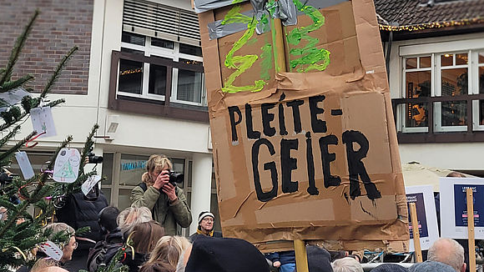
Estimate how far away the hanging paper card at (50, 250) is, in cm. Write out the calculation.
Edges: (39, 244), (61, 259)
Actual span ~ 11.6 cm
Span in pixels = sqrt((61 - 39)**2 + (259 - 244)**2) = 27 px
Focal length ~ 770 px
Depth = focal length * actual span / span in pixels = 770 * 11.6 / 27 = 330.8 cm
